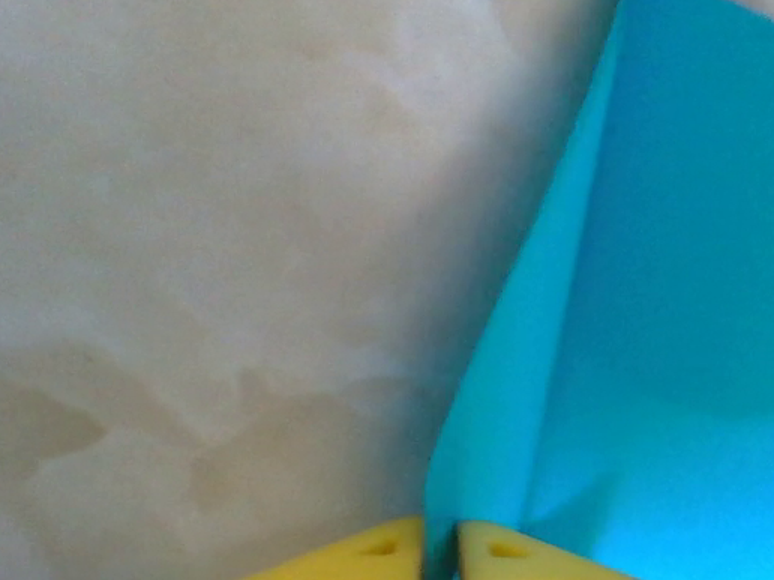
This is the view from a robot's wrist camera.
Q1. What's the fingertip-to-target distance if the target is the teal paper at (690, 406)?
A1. About 5.6 centimeters straight-line.

